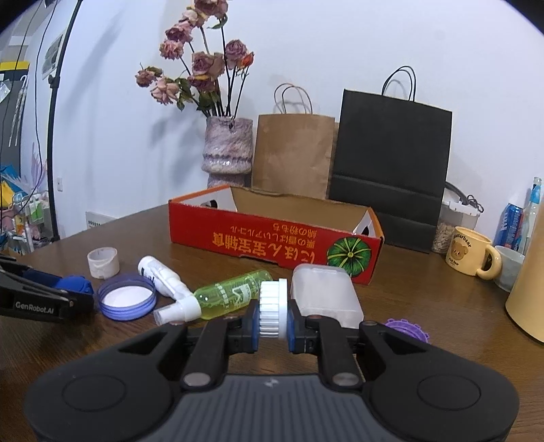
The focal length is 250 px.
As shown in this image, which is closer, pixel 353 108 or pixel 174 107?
pixel 353 108

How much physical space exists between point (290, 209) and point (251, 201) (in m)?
0.095

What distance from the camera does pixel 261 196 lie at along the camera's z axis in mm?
571

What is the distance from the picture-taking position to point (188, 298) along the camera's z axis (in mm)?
219

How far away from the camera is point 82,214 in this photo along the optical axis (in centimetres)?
109.3

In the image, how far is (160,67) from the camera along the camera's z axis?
0.687 metres

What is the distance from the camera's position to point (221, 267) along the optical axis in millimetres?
344

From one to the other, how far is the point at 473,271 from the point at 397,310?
0.274m

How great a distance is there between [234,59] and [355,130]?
1.007ft

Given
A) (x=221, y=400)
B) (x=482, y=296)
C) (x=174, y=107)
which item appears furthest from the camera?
(x=174, y=107)

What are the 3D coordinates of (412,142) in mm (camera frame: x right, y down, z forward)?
(293, -218, 442)

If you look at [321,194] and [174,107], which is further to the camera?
[174,107]

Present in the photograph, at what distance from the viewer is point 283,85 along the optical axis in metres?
0.595

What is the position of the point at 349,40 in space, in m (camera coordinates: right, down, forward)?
(0.205, -0.553, 0.488)

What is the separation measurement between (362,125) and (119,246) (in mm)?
530

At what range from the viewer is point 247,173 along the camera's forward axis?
660 mm

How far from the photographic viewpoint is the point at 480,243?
0.369m

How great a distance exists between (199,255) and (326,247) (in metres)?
0.186

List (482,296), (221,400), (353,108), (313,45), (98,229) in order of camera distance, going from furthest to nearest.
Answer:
(313,45) > (353,108) > (98,229) > (482,296) > (221,400)

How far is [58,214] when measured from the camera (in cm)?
122.2

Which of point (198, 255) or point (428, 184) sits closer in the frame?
point (198, 255)

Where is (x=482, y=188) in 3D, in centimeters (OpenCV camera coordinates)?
(56.1, -15.4, 49.1)

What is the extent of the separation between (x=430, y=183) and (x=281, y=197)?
336 millimetres
